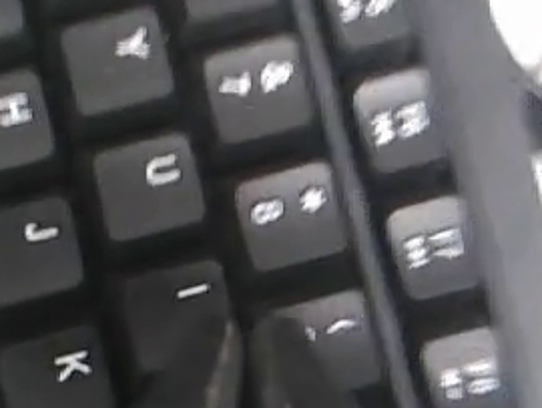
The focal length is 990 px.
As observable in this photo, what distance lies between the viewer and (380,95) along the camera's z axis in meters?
0.14

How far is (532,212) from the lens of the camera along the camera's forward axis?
0.15 metres

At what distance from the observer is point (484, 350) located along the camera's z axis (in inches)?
5.65

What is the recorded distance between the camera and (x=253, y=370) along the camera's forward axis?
10.0 centimetres

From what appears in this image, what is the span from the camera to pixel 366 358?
0.467 feet

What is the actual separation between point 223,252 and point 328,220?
0.62 inches

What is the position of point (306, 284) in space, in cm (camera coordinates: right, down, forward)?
(0.5, 1.2, 14.3)

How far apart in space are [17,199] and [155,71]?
27mm

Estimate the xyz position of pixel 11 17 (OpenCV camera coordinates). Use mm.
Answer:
(-38, -27, 142)

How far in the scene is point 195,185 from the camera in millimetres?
142

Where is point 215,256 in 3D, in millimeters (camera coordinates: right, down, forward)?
(-8, 8, 143)

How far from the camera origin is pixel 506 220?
5.83 inches

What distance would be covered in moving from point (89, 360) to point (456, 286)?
0.175ft

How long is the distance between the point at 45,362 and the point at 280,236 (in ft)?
0.12

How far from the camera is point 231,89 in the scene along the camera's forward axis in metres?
0.14

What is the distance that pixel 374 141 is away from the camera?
14.4 cm
